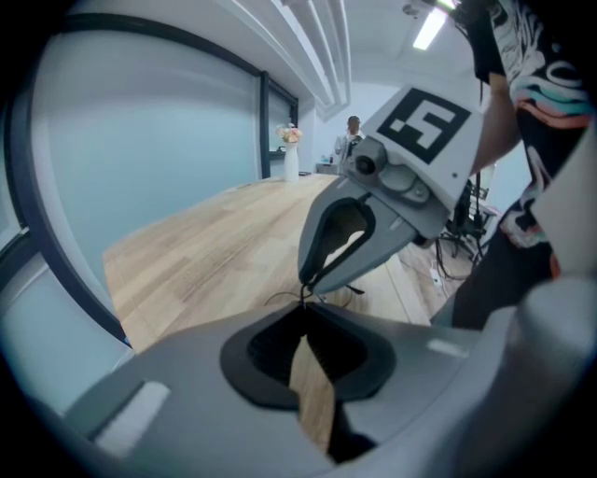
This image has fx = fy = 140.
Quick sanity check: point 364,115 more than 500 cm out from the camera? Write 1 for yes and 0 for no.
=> 0
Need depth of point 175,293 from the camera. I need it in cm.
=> Roughly 16.7 cm.
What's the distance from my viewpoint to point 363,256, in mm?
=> That's 109 mm.
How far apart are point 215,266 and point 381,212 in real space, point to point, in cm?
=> That's roughly 25.9 cm.
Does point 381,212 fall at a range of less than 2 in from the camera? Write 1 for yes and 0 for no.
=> 0
